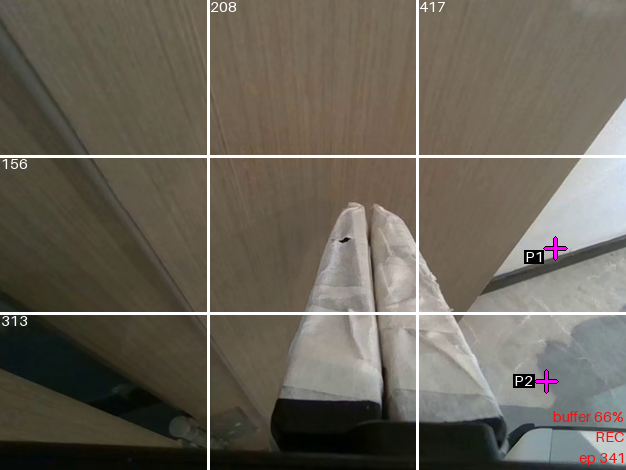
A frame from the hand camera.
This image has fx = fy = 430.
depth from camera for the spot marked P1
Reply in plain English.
Estimated at 0.803 m.
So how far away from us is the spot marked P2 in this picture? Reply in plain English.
Roughly 0.747 m.
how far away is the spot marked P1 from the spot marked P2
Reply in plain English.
About 0.251 m.
